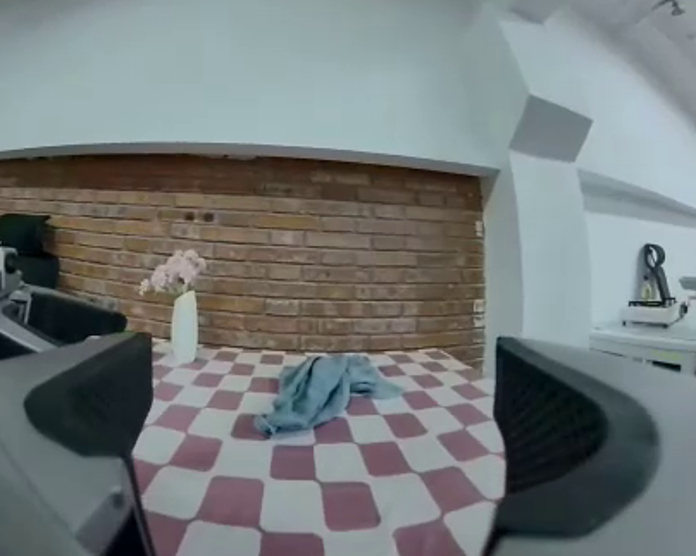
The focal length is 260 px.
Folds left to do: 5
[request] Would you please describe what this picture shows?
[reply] A gripper's two jaws frame a checkered surface holding a crumpled blue-green cloth and a white vase of pink flowers, with a brick wall behind.
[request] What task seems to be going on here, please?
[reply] Folding or picking up a cloth
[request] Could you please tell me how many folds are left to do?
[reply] 5 folds
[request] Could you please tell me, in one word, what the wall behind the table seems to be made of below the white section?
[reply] Brick
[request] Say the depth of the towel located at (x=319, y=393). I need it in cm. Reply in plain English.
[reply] Seen from the camera, the towel located at (x=319, y=393) lies at a depth of 52.9 centimetres.
